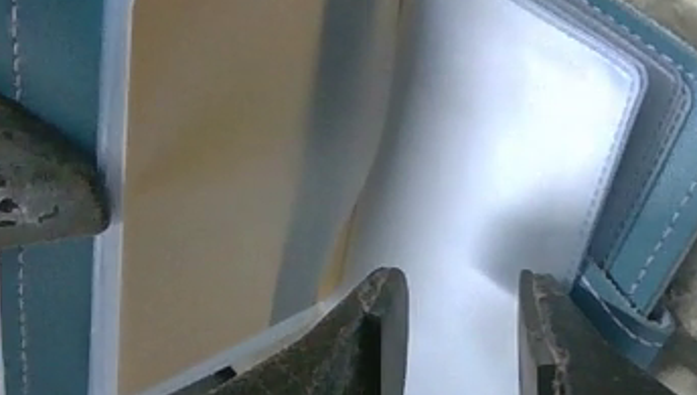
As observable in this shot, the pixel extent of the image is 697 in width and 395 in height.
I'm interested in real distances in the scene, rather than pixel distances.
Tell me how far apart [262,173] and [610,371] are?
3.17 inches

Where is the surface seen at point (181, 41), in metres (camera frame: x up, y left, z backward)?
(0.023, 0.024, -0.133)

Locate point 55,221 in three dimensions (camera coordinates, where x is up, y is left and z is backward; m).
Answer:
(-0.004, 0.043, -0.142)

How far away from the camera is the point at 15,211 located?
141 millimetres

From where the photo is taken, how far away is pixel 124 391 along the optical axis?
0.17 metres

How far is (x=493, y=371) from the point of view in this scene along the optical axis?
0.544 ft

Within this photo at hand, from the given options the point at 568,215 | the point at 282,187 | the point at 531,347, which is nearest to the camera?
the point at 531,347

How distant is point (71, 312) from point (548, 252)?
0.08 meters

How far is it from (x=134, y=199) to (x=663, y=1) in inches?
3.46

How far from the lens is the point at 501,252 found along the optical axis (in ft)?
0.51

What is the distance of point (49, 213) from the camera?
0.14 metres

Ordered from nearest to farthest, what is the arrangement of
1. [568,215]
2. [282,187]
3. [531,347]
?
[531,347] → [568,215] → [282,187]

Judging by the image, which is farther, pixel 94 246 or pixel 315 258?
pixel 315 258

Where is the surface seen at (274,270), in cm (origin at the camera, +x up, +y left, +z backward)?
(-1.4, 1.4, -17.5)

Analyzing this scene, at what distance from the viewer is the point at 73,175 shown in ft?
0.45

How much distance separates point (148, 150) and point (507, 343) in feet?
0.23

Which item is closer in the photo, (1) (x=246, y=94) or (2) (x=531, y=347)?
(2) (x=531, y=347)

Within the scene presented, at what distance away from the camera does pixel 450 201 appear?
0.16 meters

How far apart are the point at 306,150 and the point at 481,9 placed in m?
0.04

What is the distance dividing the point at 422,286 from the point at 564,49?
0.202 feet

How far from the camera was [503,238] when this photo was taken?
154mm

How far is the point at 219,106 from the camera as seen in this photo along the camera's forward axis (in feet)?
0.47

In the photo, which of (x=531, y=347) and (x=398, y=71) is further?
(x=398, y=71)
